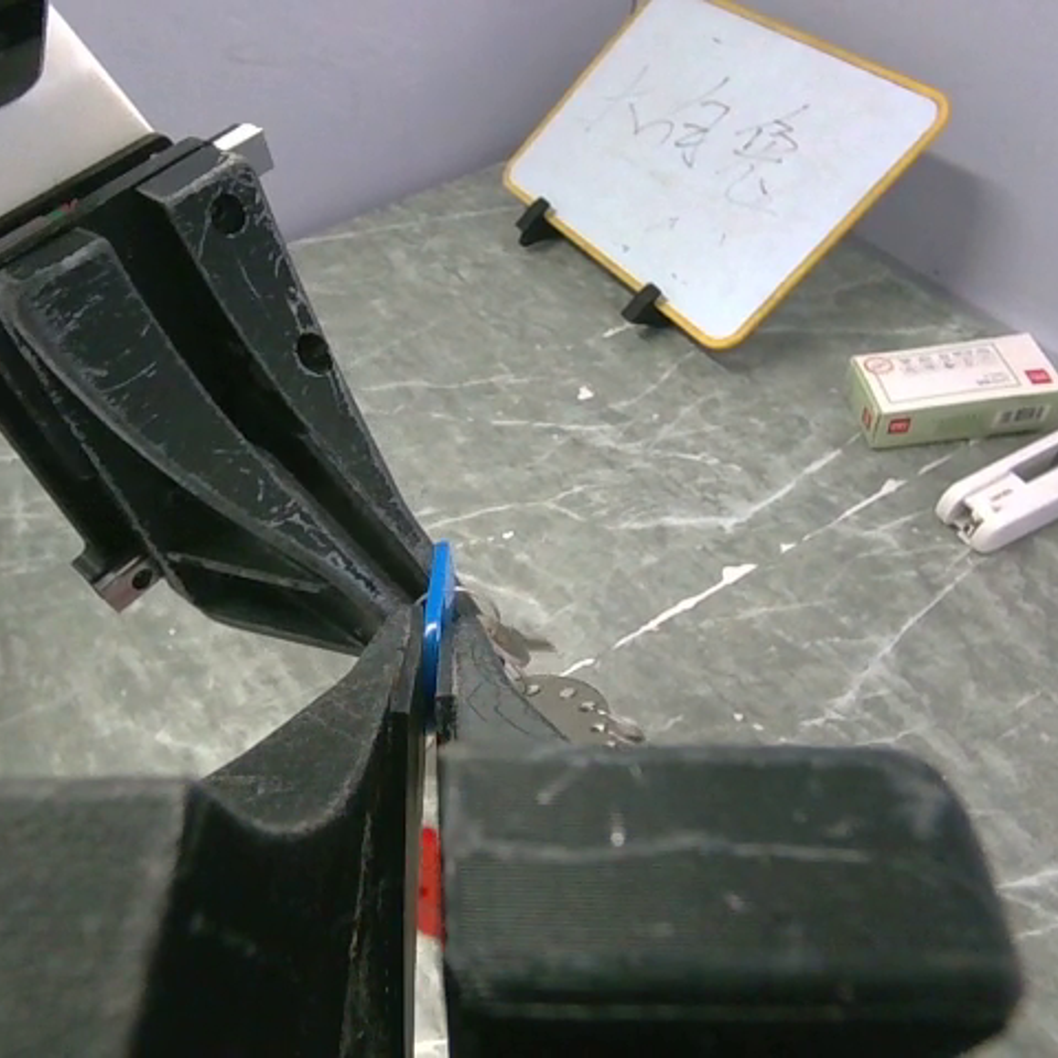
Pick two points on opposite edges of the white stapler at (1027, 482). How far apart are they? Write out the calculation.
Actual span ≈ 4.3 cm
Edge pixels: (1013, 455), (1048, 523)
Span in the image = √((1048 - 1013)² + (523 - 455)²) = 76 px
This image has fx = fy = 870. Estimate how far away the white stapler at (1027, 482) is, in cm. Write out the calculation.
Depth = focal length · actual span / span in the image = 870 · 4.3 / 76 = 49.2 cm
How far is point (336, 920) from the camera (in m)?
0.053
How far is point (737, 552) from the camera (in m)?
0.510
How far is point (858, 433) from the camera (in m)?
0.559
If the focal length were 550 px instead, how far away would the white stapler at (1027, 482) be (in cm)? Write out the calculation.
Depth = focal length · actual span / span in the image = 550 · 4.3 / 76 = 31.1 cm
